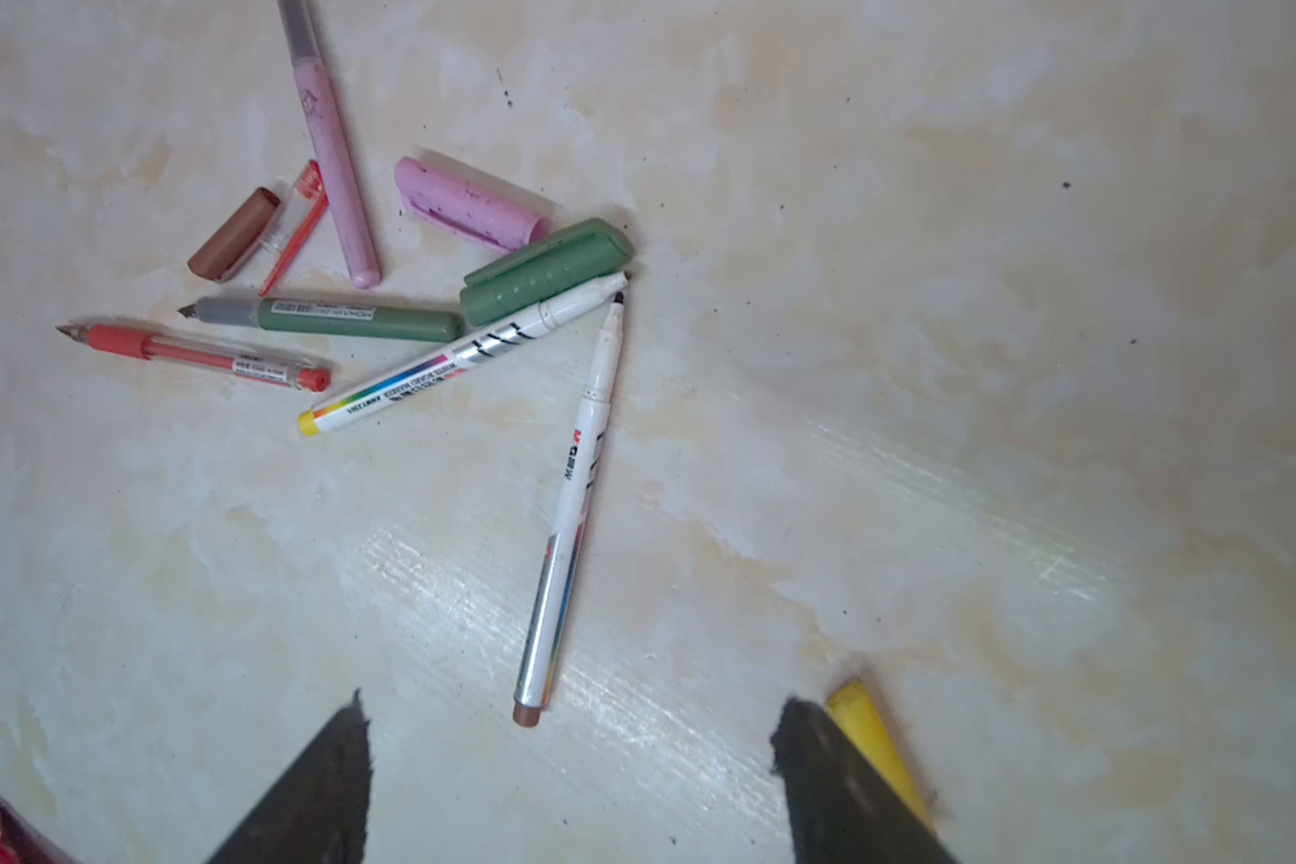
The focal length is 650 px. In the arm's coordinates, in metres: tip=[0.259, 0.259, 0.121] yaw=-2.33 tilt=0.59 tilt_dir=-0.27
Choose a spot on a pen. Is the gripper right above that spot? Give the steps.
Pen: pixel (594, 412)
Going straight down, the gripper lands at: (676, 561)
Gap right in the picture ≈ -0.025 m
Gap up in the picture ≈ 0.044 m
Picture right, in the arm's axes = (cos(yaw), sin(yaw)) = (cos(-2.33), sin(-2.33)) = (-0.688, -0.725)
Picture up, in the arm's axes = (-sin(yaw), cos(yaw)) = (0.725, -0.688)
Move = gap right × picture right + gap up × picture up = -0.025 × (-0.688, -0.725) + 0.044 × (0.725, -0.688) = (0.049, -0.012) m
Goal = tip + move = (0.259, 0.259) + (0.049, -0.012) = (0.308, 0.247) m
Length of the move = √(0.049² + (-0.012)²) = 0.050 m
Lined up (within 0.02 m)? 0.050 ≥ 0.02, so no
